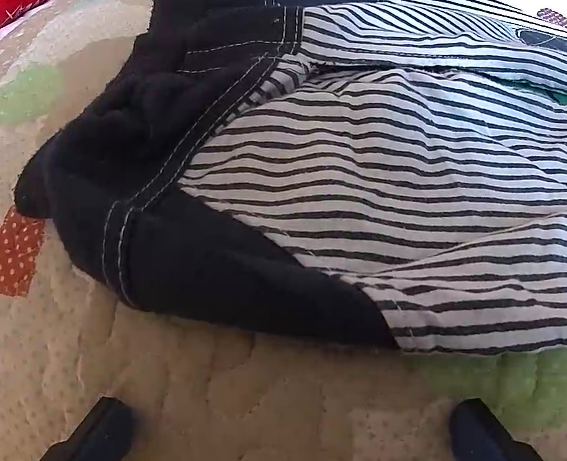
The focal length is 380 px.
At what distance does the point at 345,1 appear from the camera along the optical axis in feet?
0.698

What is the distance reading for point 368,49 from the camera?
0.153 metres

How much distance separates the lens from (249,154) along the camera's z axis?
13.0cm

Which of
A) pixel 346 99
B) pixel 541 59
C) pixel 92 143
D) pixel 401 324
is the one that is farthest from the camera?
pixel 541 59

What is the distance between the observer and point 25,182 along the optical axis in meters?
0.119

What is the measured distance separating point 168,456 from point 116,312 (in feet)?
0.158

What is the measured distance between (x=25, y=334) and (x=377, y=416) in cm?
12.0

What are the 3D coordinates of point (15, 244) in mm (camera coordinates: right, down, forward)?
(-110, 1, 129)

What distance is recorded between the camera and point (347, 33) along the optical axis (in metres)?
0.154

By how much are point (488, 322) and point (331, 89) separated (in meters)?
0.102

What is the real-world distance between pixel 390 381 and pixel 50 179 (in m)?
0.122

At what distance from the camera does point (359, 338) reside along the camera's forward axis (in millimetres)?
93

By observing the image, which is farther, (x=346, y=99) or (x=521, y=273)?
(x=346, y=99)

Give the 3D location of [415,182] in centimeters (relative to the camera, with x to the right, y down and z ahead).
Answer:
(4.5, -1.8, 12.7)

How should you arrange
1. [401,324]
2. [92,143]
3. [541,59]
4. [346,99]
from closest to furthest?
[401,324]
[92,143]
[346,99]
[541,59]

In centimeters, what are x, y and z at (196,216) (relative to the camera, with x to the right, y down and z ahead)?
(-2.6, -0.4, 11.3)

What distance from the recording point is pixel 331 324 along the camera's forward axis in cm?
9.3

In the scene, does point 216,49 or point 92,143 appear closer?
point 92,143

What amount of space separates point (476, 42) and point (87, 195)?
0.184 meters

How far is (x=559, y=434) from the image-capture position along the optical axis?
83 millimetres

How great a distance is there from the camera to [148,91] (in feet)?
0.432

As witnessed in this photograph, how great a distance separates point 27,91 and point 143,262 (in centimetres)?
20.3
